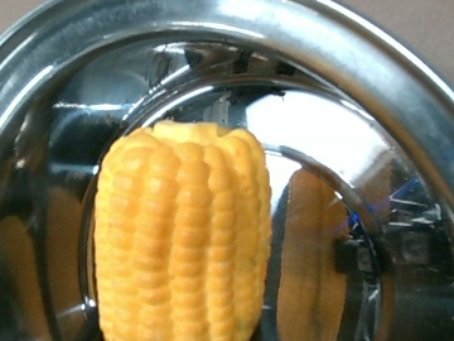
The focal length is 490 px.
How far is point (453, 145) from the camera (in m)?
0.123
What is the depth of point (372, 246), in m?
0.223
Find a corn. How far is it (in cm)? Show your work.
Location: (177, 269)
Edges: (96, 289), (264, 289)
Span in the image = 264 − 96 = 168 px
Physical span ≈ 4.6 cm
Distance = focal length × physical span ÷ span in the image = 490 × 4.6 ÷ 168 = 13.4 cm
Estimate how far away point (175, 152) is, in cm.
12.3
